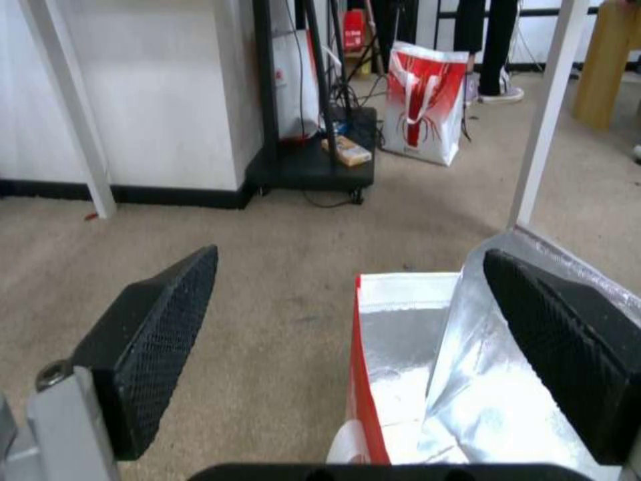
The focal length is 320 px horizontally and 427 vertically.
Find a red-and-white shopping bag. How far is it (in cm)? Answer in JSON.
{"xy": [426, 85], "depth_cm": 114.0}
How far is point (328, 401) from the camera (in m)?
0.535
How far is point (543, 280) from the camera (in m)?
0.093
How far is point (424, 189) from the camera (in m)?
1.083
